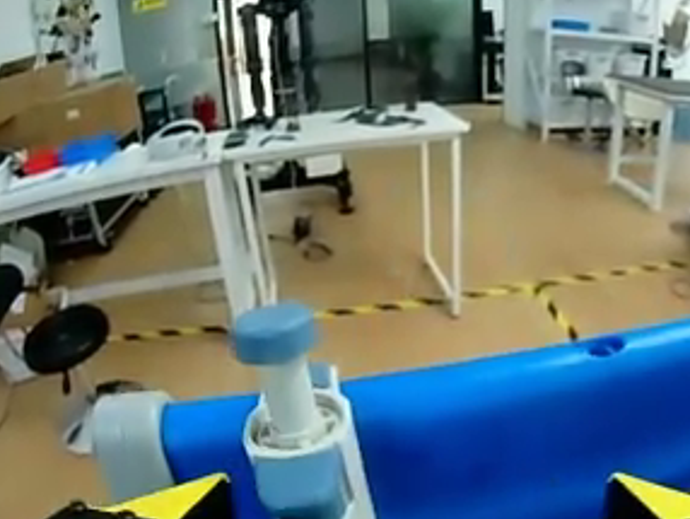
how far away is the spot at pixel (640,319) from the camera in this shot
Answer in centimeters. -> 175.7 centimeters
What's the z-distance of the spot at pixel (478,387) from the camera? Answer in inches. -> 5.4 inches
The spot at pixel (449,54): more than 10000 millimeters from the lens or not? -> No
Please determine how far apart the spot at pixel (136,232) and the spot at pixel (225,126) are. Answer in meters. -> 2.752 meters
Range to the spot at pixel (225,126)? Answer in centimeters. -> 550.8 centimeters
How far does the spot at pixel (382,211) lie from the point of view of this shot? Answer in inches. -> 116.0 inches
